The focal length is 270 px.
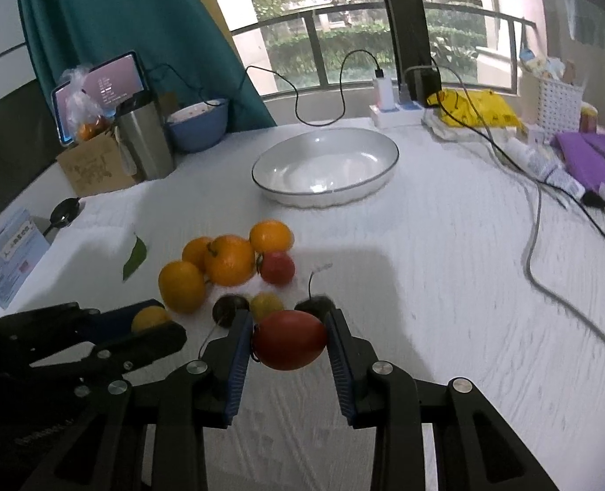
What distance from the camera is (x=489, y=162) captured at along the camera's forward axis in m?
0.281

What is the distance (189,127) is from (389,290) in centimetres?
45.3

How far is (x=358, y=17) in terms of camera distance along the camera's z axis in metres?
1.278

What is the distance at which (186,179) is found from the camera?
41.7 cm

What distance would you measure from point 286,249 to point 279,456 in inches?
6.37

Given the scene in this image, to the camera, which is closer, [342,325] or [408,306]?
[342,325]

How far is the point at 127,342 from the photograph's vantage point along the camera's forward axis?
0.348ft

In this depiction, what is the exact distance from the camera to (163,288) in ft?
0.642

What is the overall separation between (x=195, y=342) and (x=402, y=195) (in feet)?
0.782

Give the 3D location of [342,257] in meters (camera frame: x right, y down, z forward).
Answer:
(0.034, 0.010, 0.223)

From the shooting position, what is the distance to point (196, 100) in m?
0.568

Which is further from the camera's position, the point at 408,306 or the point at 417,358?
the point at 408,306

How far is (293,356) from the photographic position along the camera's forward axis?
10.5 centimetres

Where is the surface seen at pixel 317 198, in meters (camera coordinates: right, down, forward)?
(0.015, -0.045, 0.252)

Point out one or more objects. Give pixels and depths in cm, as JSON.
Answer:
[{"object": "steel tumbler", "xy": [146, 143], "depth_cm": 39.5}, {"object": "brown cardboard box", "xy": [95, 168], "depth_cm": 43.3}, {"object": "blue bowl", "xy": [199, 125], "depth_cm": 45.2}]

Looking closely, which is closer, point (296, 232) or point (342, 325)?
point (342, 325)

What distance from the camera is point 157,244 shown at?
29.4cm

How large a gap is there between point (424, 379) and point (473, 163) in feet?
0.919
